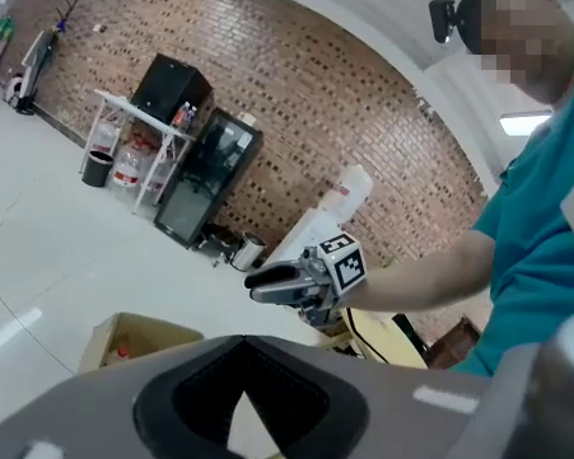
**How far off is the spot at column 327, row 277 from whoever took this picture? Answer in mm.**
316 millimeters, roughly.

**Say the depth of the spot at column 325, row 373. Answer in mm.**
Approximately 65 millimeters.

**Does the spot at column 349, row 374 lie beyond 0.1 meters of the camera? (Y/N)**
N.

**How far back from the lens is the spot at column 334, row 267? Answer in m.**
The spot at column 334, row 267 sits about 0.310 meters away.

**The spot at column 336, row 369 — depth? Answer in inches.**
About 2.7 inches from the camera.

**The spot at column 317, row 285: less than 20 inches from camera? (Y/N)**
Y.

